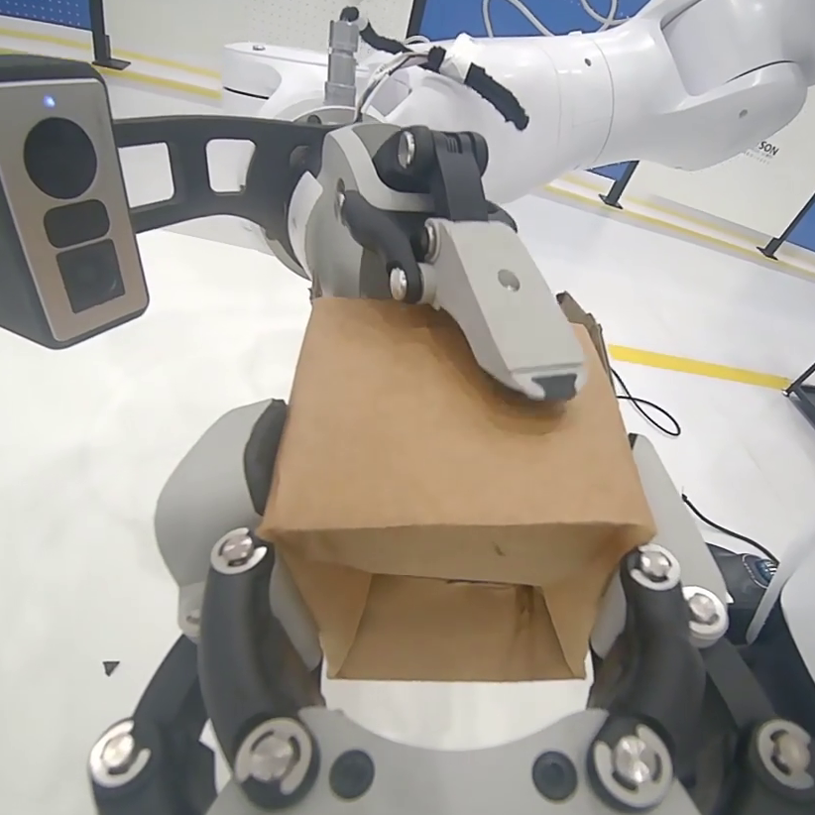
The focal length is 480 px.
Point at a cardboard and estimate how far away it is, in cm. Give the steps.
Pixel: (450, 524)
Opposite edges: (275, 467), (631, 548)
Size in the image = √((631 - 275)² + (548 - 467)²) = 365 px
Real size ≈ 7.3 cm
Distance = focal length × real size / size in the image = 480 × 7.3 / 365 = 9.6 cm
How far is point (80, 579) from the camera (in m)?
0.255
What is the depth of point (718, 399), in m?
1.865
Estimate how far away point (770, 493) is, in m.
1.569
